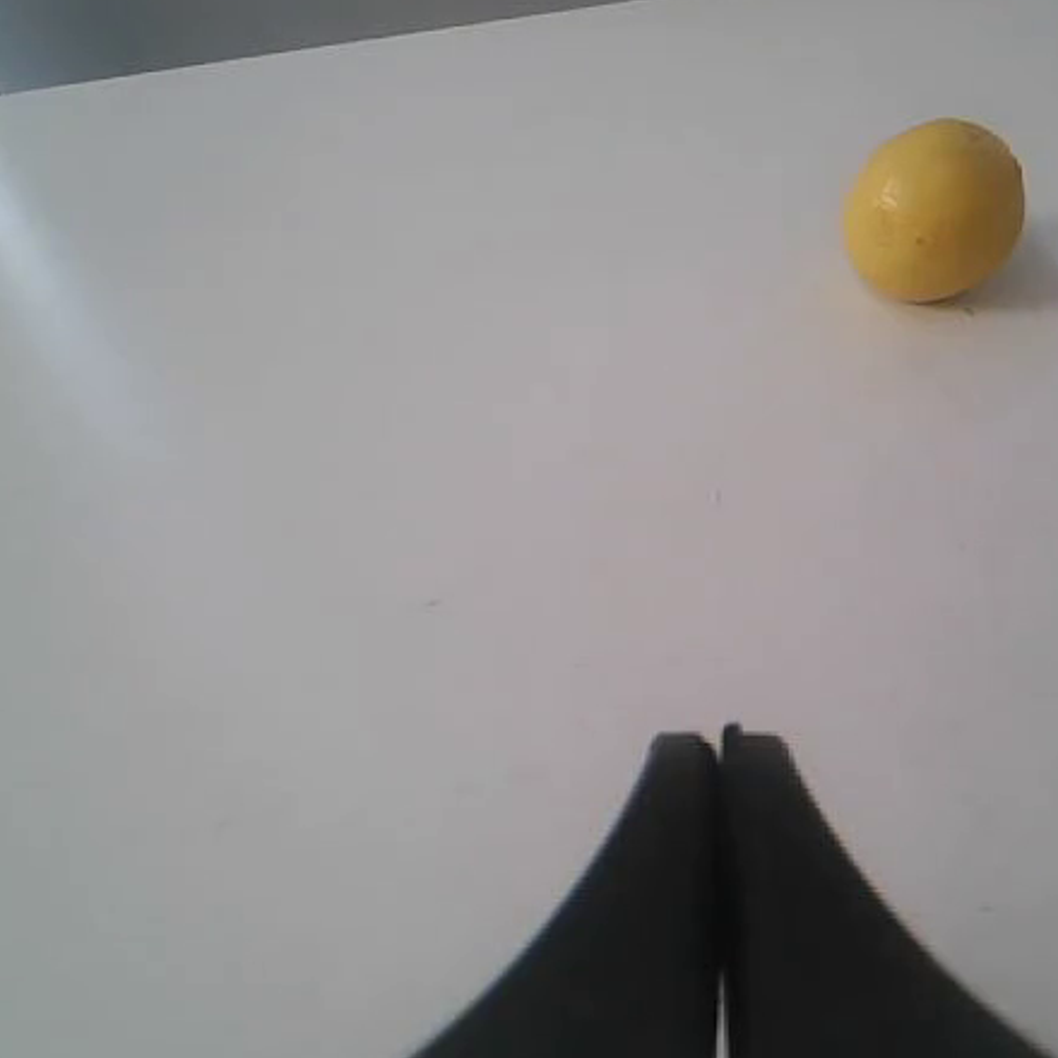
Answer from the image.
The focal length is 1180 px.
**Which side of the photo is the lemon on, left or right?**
right

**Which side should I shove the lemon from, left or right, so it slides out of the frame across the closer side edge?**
left

